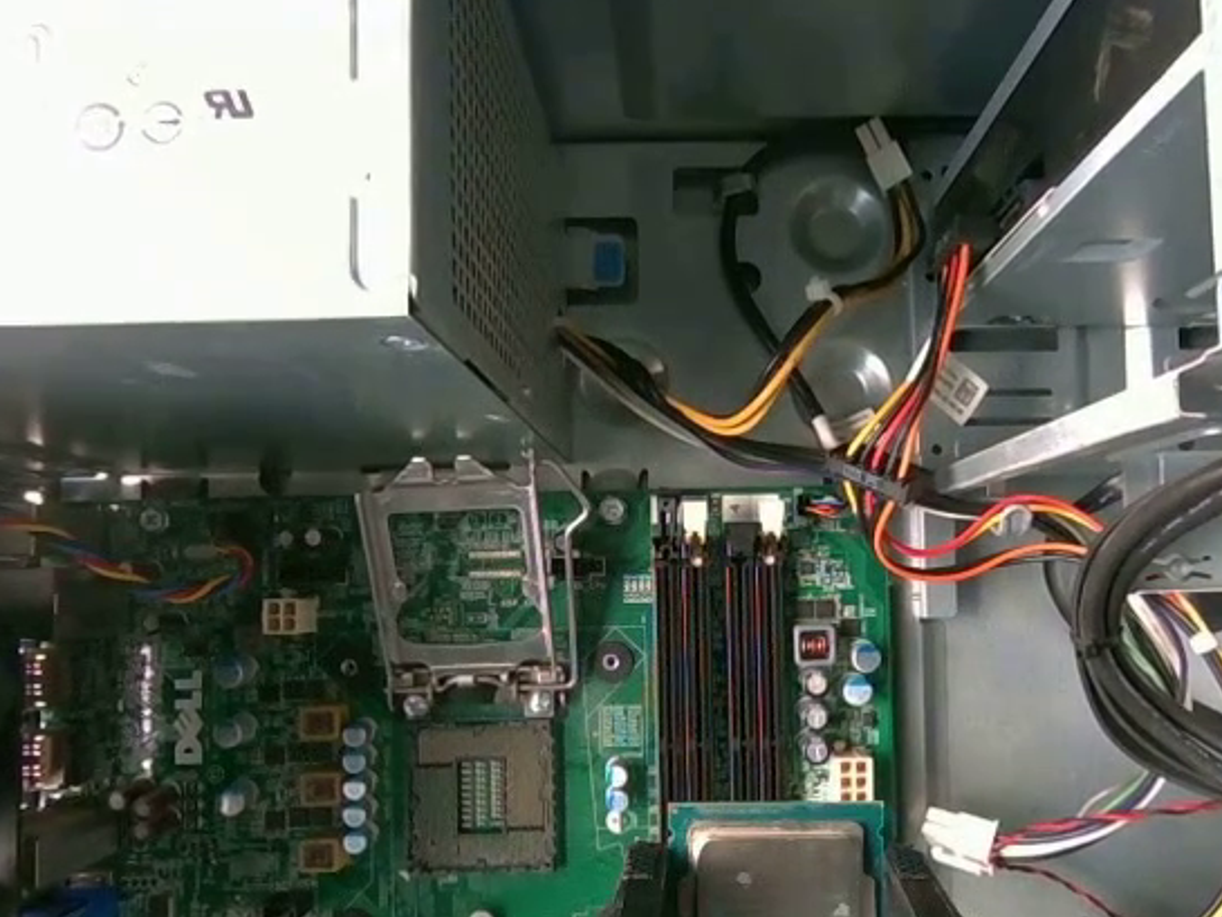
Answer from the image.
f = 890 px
In camera coordinates, the green motherboard has a depth of 25.1 cm.
For the open cpu socket, the width is 4.0 cm.
